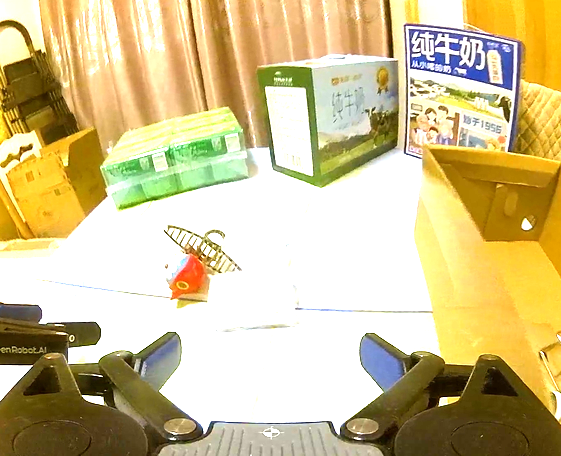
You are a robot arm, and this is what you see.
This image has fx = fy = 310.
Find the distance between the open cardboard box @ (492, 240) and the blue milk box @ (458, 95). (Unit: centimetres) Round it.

27 cm

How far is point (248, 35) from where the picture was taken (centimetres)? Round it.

122 cm

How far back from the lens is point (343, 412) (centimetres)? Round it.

21 cm

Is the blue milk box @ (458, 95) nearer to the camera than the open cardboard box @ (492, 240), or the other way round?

the open cardboard box

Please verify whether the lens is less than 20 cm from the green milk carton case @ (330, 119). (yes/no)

no

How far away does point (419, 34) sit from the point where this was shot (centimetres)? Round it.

44 cm

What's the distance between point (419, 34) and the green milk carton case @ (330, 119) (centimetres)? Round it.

25 cm

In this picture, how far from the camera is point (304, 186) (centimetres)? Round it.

52 cm

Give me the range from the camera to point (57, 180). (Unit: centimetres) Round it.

94 cm

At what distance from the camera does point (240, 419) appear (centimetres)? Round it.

21 cm

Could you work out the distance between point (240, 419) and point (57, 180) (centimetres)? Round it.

113 cm

